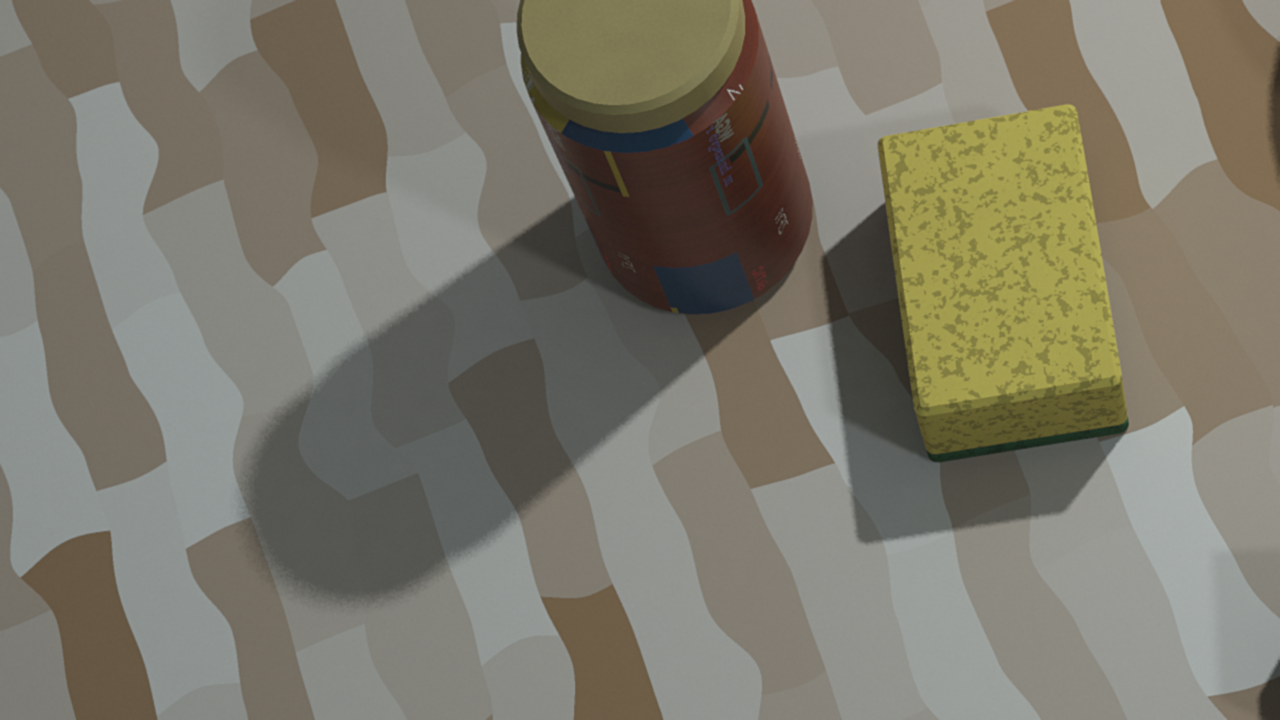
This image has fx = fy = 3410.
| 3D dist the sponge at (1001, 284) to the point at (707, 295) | 9.5 cm |
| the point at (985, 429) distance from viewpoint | 101.9 cm |
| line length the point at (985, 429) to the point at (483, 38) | 23.0 cm |
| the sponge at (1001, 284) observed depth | 101.6 cm |
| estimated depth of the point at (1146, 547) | 101.6 cm |
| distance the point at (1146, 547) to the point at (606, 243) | 18.7 cm |
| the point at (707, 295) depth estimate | 105.6 cm |
